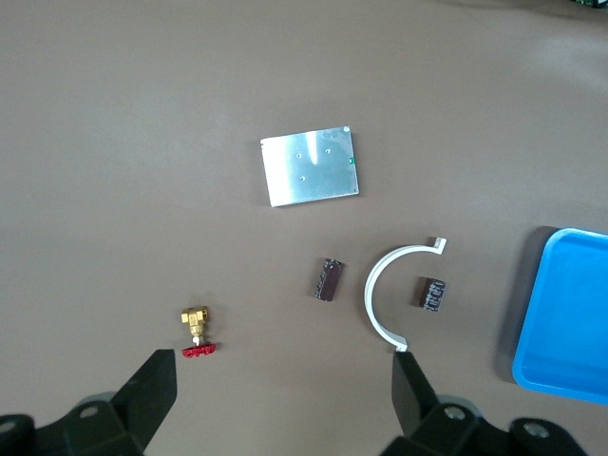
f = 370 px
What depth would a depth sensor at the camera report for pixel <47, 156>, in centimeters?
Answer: 56.9 centimeters
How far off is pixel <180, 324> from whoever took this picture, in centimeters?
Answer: 59.7 centimeters
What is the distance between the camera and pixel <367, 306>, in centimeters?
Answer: 57.5 centimeters
